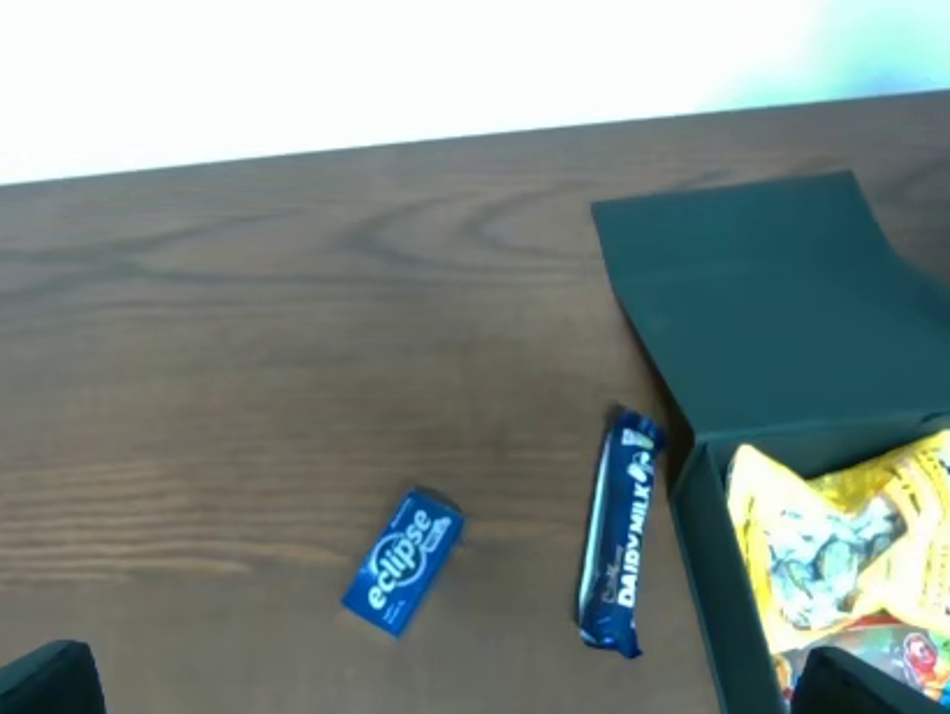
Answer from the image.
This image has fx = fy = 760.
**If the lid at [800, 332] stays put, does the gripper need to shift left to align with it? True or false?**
False

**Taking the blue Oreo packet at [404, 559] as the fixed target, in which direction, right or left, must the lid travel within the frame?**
Left

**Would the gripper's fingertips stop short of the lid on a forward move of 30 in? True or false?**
False

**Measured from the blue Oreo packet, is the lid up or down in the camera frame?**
Up

